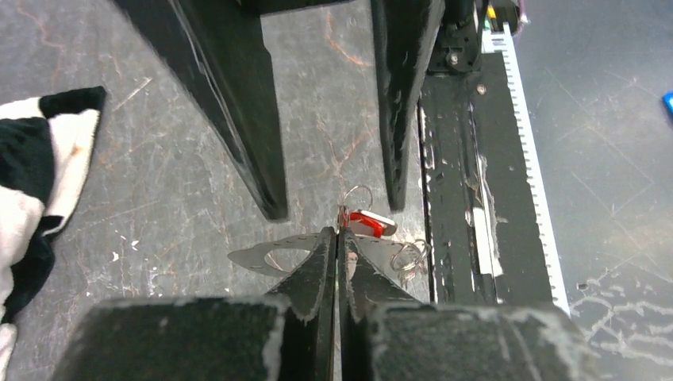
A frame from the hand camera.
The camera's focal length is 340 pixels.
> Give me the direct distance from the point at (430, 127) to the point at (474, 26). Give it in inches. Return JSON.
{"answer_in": 6.4}
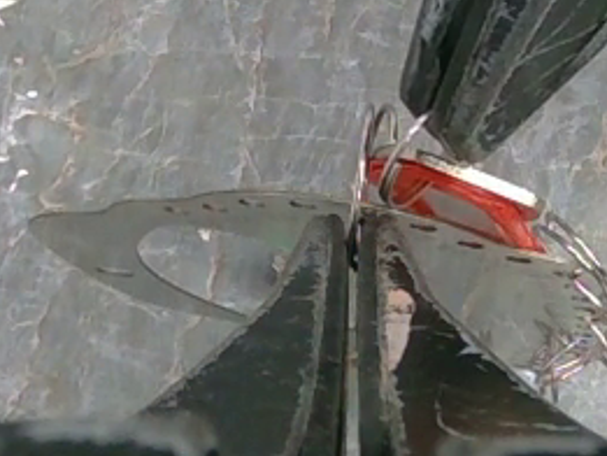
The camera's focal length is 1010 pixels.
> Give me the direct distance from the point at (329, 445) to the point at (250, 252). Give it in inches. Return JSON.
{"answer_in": 11.5}
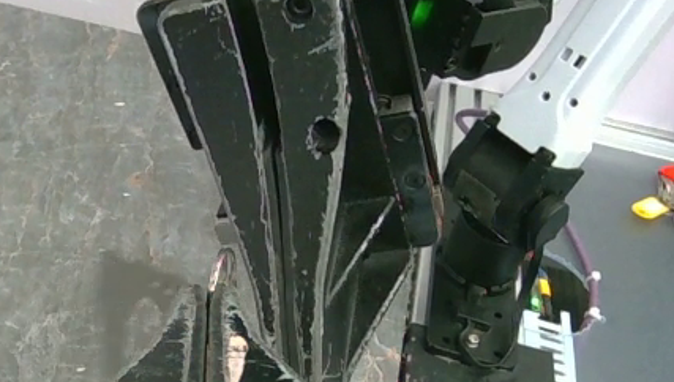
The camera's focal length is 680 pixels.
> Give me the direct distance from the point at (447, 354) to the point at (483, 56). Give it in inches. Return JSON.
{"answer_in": 11.8}
